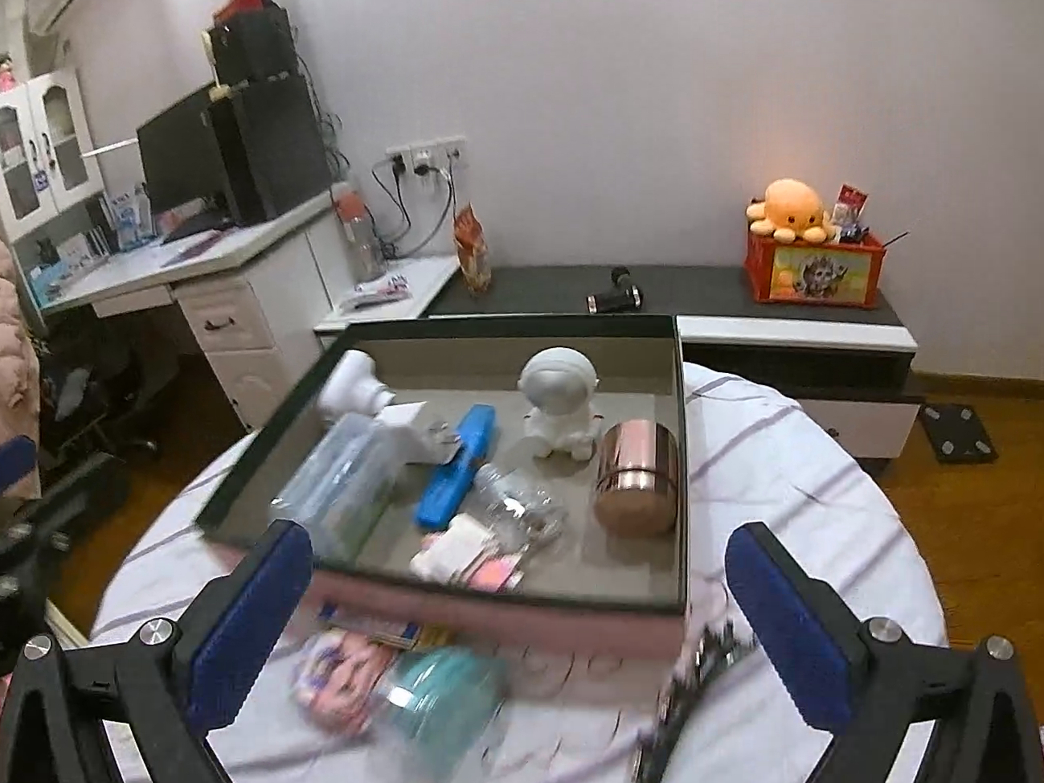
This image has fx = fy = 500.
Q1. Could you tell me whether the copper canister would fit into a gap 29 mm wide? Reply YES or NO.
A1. NO

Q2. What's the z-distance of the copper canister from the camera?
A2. 262 mm

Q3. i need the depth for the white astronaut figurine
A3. 306 mm

